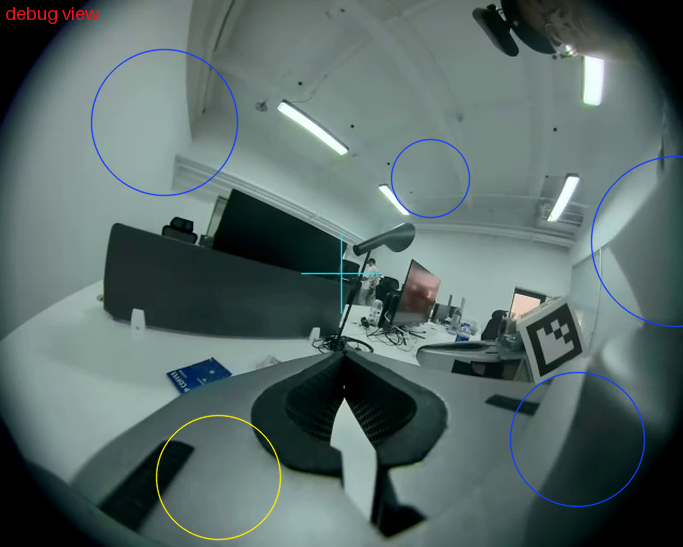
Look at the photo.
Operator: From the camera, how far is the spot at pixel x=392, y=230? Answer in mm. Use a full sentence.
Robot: Along the camera's viewing axis, the spot at pixel x=392, y=230 is 673 millimetres out.
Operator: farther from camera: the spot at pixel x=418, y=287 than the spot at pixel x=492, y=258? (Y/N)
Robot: N.
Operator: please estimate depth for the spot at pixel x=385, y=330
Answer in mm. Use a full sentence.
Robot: The spot at pixel x=385, y=330 appears at a camera distance of 985 millimetres.
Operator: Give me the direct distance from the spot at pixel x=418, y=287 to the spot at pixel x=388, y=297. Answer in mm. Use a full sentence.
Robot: The actual distance between the spot at pixel x=418, y=287 and the spot at pixel x=388, y=297 is close to 194 millimetres.
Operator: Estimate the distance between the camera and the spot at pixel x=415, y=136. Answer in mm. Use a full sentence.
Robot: From the lens, the spot at pixel x=415, y=136 is about 2043 millimetres away.
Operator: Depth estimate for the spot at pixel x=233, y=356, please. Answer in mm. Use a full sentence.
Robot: Relative to the camera, the spot at pixel x=233, y=356 sits at a depth of 349 millimetres.
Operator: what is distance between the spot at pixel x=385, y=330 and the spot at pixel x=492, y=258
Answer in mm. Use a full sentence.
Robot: The estimated distance from the spot at pixel x=492, y=258 to the spot at pixel x=385, y=330 is 3809 millimetres.
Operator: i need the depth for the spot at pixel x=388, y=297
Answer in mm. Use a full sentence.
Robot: Measured from the camera, the spot at pixel x=388, y=297 is 990 millimetres away.
